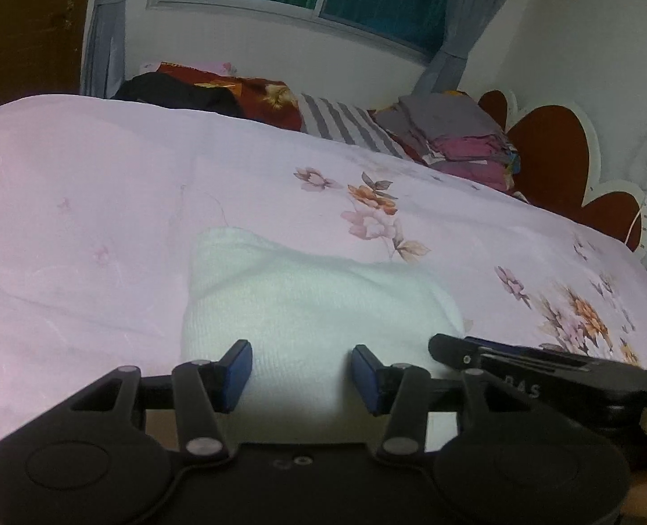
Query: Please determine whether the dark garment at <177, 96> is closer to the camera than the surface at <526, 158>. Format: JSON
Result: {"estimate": true}
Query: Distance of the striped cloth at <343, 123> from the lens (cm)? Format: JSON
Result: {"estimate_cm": 144.5}
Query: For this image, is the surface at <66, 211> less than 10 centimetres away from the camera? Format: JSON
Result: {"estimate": false}
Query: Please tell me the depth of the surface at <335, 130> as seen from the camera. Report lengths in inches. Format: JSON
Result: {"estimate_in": 52.7}
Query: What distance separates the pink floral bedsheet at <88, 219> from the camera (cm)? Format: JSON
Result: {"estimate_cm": 20.1}
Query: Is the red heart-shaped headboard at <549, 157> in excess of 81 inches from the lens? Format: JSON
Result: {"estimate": false}
